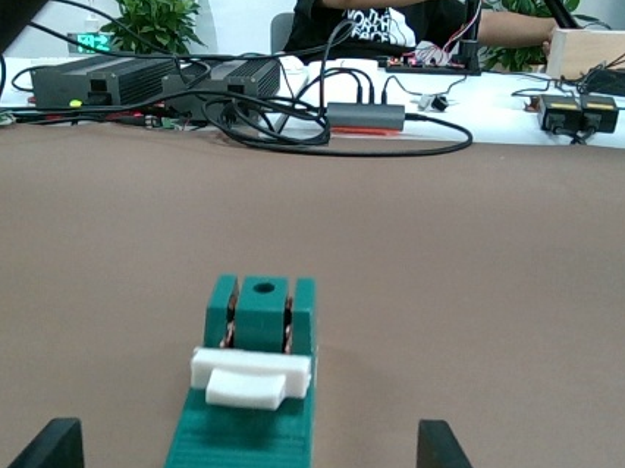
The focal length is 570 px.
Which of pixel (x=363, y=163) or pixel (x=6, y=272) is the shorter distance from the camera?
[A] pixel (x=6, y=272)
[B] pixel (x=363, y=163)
[A] pixel (x=6, y=272)
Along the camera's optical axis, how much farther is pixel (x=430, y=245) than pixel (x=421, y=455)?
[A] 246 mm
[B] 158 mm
[A] 246 mm
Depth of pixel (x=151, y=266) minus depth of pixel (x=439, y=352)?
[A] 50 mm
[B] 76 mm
[B] 76 mm
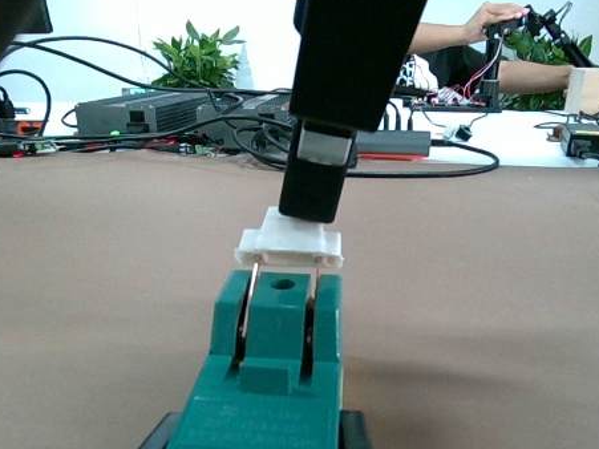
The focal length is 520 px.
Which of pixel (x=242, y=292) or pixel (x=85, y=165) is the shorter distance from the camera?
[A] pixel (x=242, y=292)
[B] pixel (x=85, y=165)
[A] pixel (x=242, y=292)
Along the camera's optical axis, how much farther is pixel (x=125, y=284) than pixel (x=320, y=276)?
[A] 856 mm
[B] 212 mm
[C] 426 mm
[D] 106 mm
[D] 106 mm
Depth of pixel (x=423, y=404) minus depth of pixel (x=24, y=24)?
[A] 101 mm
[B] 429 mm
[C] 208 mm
[A] 101 mm
